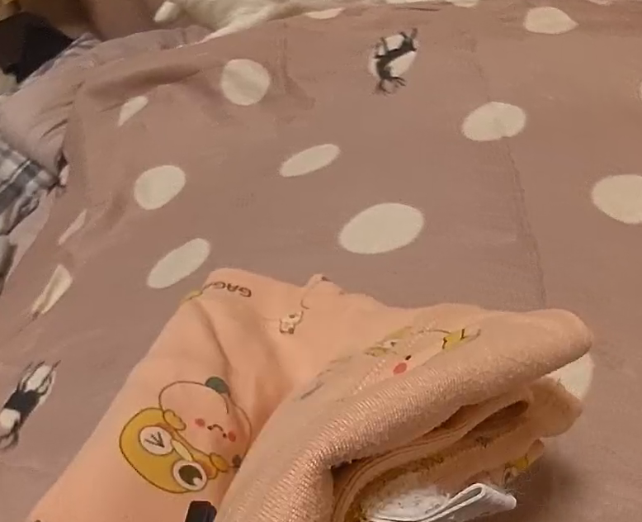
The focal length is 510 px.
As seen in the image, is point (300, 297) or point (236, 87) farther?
point (236, 87)

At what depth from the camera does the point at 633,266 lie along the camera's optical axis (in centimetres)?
28.2

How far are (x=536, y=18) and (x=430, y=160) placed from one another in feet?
0.895

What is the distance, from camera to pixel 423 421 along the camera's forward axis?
9.8 centimetres

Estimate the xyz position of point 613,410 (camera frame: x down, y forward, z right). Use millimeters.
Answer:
(61, 206, 141)

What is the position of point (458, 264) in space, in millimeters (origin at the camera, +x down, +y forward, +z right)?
(0, 333, 91)

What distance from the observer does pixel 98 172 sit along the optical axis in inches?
26.99

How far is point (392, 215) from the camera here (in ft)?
1.385

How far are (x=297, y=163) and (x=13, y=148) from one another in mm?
761

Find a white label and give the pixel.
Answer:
[441, 504]

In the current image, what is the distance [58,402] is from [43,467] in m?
0.072

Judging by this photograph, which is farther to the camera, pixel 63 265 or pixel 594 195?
pixel 63 265

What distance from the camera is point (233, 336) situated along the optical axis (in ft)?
0.657

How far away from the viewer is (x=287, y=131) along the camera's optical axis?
0.629 meters

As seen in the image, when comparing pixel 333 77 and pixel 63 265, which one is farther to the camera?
pixel 333 77

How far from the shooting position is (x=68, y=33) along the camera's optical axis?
1.567m

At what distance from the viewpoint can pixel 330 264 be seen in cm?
38.1

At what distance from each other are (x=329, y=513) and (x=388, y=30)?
65.6cm
